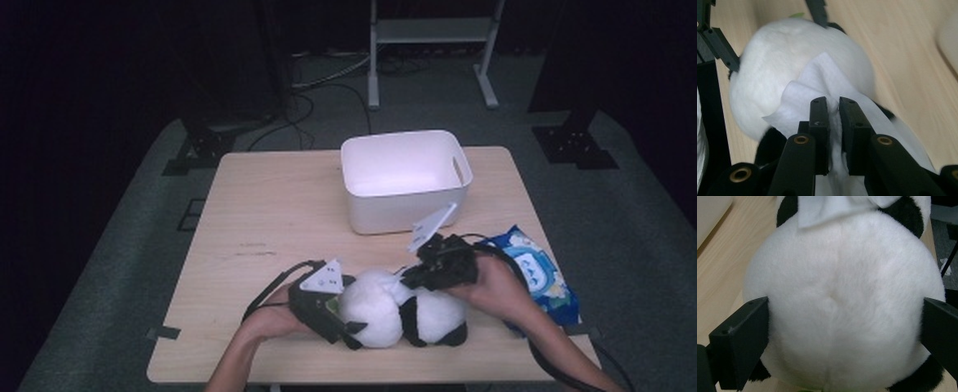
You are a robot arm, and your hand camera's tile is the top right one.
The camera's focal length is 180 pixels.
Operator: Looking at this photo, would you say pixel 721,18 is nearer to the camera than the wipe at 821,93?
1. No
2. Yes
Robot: 1.
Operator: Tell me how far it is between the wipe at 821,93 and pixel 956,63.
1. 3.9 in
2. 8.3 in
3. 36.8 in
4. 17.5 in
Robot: 2.
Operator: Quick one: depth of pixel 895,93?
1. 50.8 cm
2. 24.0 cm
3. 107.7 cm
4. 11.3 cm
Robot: 2.
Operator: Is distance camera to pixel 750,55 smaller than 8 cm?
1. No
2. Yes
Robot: 1.
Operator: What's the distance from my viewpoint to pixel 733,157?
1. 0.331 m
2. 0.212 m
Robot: 2.
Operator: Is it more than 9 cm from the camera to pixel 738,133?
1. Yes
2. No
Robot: 1.
